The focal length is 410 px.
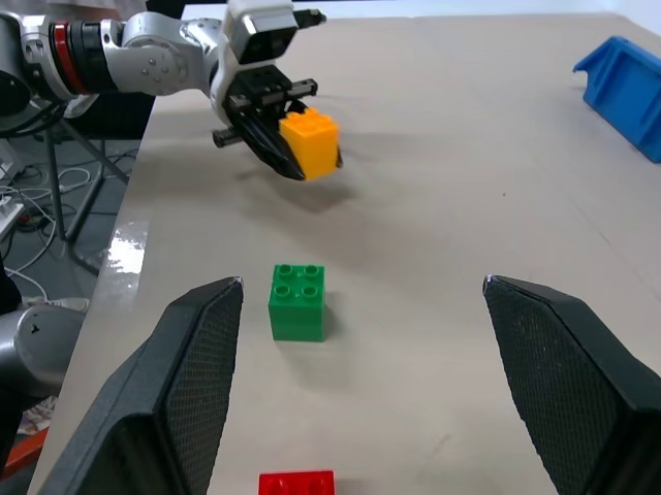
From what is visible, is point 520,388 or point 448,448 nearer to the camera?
point 520,388

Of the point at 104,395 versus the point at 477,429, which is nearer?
the point at 104,395

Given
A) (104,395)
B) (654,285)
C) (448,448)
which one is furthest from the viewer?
(654,285)

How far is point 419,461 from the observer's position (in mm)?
172

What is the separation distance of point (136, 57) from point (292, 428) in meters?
0.283

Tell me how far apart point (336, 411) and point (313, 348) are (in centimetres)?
4.1

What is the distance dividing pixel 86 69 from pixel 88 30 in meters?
0.028

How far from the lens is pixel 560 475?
2.71 inches

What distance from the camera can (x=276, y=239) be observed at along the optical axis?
290mm

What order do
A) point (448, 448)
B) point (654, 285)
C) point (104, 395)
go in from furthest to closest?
point (654, 285) → point (448, 448) → point (104, 395)

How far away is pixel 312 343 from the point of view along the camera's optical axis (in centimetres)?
23.0

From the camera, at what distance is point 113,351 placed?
0.240 meters

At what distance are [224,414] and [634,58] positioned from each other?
470mm

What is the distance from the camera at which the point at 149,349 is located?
6.6 cm

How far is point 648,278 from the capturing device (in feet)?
0.854

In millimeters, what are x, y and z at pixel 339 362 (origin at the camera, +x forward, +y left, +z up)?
(220, -8, -63)

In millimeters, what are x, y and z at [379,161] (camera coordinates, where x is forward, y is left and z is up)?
(354, -48, 76)

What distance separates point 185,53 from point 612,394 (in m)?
0.334

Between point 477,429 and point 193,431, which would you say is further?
point 477,429

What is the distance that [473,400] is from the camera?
0.185m

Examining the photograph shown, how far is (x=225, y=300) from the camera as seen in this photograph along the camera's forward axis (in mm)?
84

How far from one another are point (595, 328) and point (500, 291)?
0.025 meters

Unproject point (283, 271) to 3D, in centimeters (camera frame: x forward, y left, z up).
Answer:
(21.6, 2.2, -1.3)
